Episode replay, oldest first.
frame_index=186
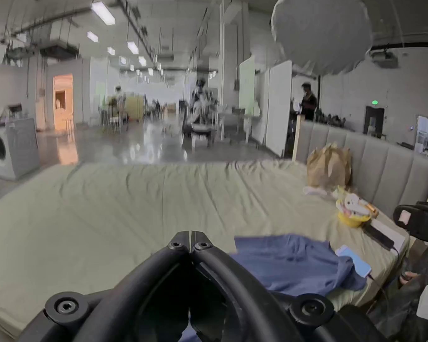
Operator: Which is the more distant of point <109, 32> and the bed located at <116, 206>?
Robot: point <109, 32>
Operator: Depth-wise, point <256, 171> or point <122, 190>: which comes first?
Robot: point <122, 190>
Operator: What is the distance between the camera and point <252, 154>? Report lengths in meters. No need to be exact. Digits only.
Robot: 3.4
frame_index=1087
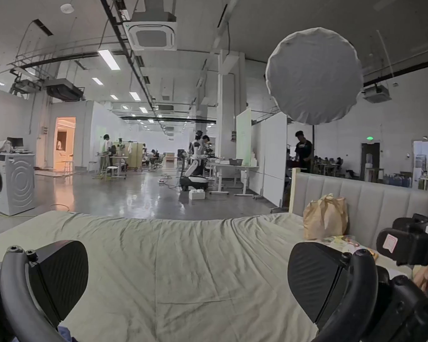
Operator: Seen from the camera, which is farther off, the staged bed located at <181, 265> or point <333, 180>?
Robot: point <333, 180>
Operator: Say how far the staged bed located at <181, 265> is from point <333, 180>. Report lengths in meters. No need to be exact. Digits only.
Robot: 1.0
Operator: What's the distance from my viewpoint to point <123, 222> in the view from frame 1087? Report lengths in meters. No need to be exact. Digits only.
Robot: 1.0
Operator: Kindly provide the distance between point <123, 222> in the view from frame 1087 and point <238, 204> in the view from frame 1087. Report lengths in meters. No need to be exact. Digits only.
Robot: 2.8
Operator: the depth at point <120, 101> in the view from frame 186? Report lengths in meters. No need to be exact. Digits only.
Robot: 5.4
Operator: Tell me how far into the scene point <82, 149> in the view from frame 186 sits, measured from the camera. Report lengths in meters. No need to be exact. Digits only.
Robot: 3.1
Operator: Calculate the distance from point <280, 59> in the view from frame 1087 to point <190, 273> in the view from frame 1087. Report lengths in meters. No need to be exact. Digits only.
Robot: 1.5
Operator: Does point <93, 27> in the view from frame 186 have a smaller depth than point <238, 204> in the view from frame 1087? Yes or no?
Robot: No.
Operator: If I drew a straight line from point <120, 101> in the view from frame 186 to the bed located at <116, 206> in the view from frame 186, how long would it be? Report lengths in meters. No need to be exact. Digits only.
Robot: 6.2
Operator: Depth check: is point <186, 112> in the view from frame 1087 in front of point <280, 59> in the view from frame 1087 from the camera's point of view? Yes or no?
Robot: No.
